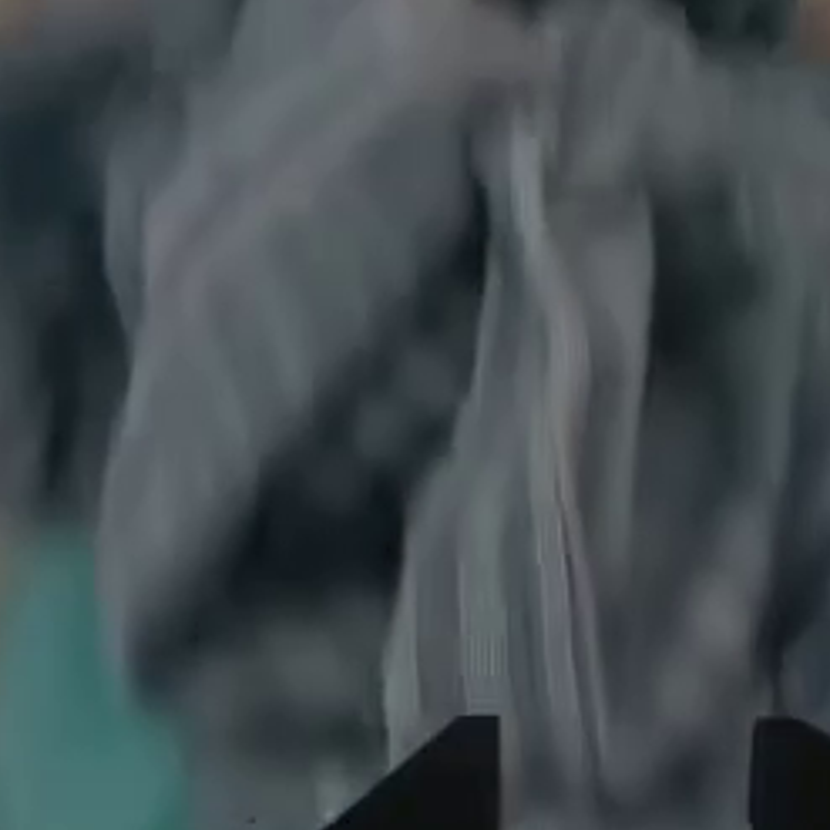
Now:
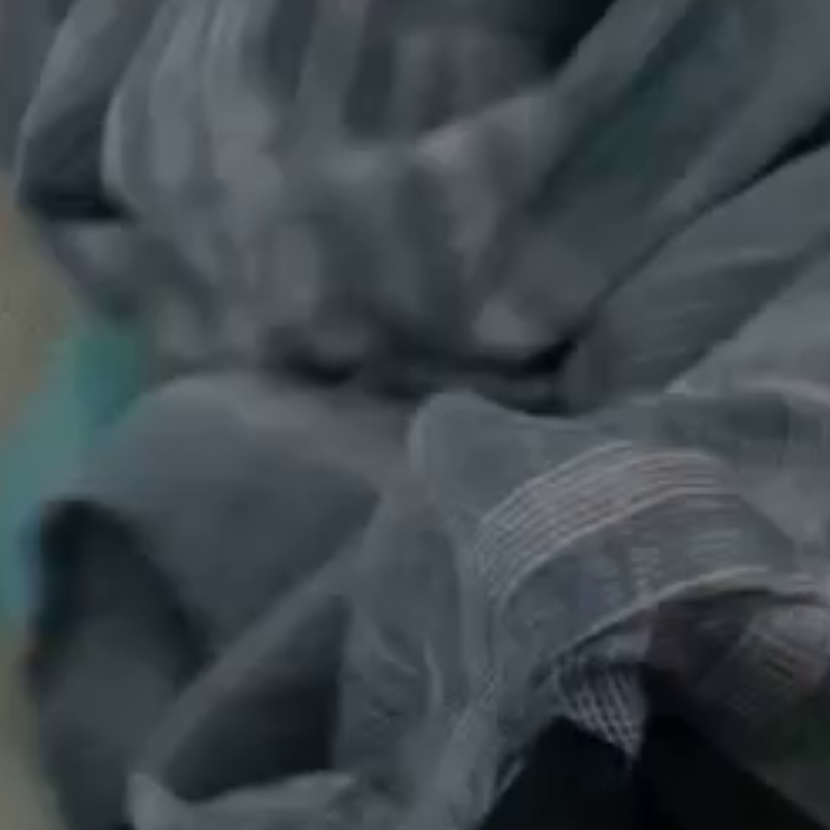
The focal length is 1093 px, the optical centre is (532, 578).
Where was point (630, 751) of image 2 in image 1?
on the gripper
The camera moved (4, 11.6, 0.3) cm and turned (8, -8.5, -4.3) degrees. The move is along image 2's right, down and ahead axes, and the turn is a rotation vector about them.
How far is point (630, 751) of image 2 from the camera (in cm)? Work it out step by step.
In image 1: it moves with the camera, so can't triangulate
Estimated depth ≈ 9.8 cm
